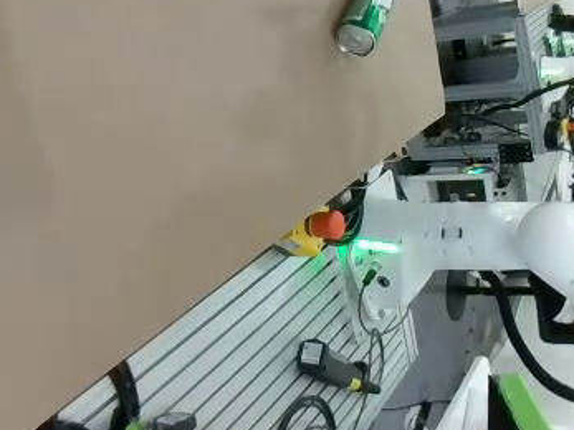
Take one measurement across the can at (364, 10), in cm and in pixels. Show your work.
Real size: about 5.1 cm
Edges: (350, 3), (386, 21)
Apparent size = sqrt((386 - 350)^2 + (21 - 3)^2) = 40 px
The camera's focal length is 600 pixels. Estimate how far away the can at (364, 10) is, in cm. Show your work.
Depth = focal length * real size / apparent size = 600 * 5.1 / 40 = 76.5 cm
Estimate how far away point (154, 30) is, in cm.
47.5
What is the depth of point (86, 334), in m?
0.439
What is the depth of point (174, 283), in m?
0.516
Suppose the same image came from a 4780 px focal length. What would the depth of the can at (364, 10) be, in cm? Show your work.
Depth = focal length * real size / apparent size = 4780 * 5.1 / 40 = 609.5 cm
